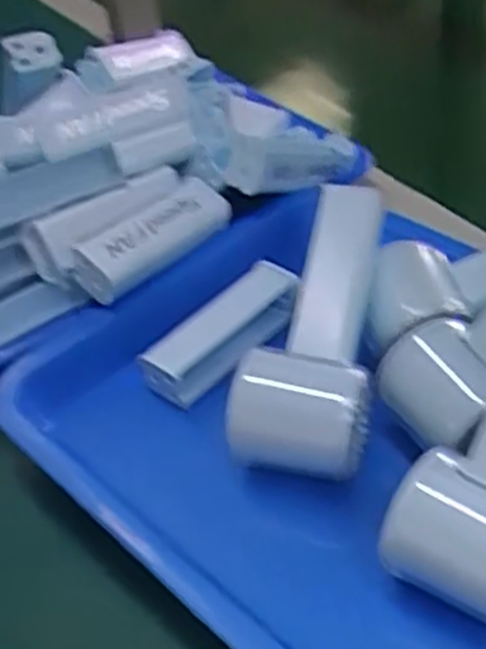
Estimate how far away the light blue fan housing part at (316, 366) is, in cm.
41.2
